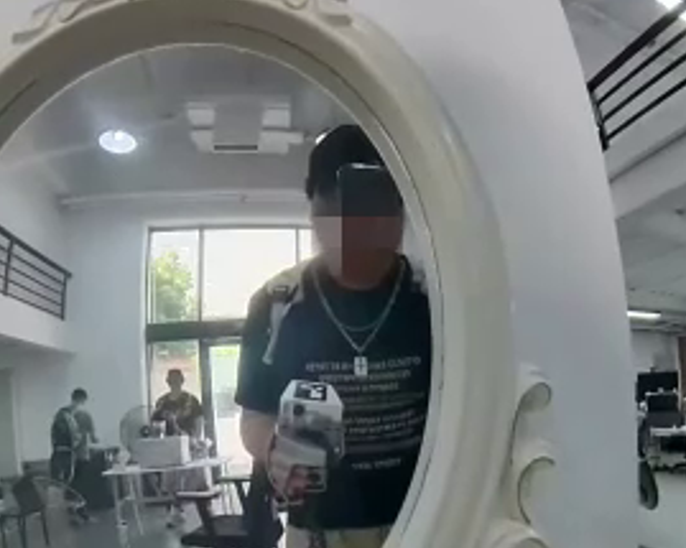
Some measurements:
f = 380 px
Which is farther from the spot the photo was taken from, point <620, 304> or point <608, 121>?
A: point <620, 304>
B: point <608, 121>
B

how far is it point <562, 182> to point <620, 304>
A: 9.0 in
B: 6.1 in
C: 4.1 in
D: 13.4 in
B

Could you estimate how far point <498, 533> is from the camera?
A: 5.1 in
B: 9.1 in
B

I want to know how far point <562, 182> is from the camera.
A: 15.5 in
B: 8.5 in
A

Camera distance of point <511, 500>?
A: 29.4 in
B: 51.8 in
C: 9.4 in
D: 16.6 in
C

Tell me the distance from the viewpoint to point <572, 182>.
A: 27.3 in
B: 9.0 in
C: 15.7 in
C

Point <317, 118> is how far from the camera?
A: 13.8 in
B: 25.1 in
A

